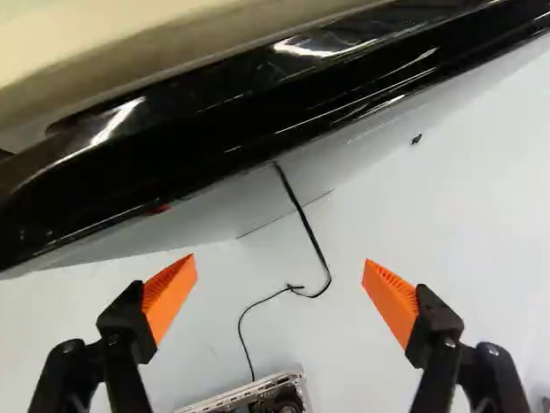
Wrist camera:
[request] Distance between point (405, 269) and point (381, 249) please
Measure in centimetres. Answer in a sentence.
[reply] Measured in 3D, the distance from point (405, 269) to point (381, 249) is 13.7cm.
[request] Distance between point (471, 363) and point (219, 290) please
Measure in centimetres. Answer in a sentence.
[reply] Measured in 3D, the distance from point (471, 363) to point (219, 290) is 83.5cm.
[request] Distance between point (477, 258) and point (301, 381) please
Measure in centimetres. Answer in a sentence.
[reply] Measured in 3D, the distance from point (477, 258) to point (301, 381) is 93.9cm.
[request] depth of point (219, 290)
Measure in centimetres. Answer in a sentence.
[reply] From the look of it, point (219, 290) is 82.4cm from the camera.
[request] Relative to the camera, is point (301, 381) nearer than point (381, 249)? Yes or no?
[reply] Yes.
[request] Point (477, 258) closer than 50cm to the lens? Yes or no?
[reply] No.
[request] Is it more than 5cm from the camera to point (471, 363)? Yes or no?
[reply] Yes.
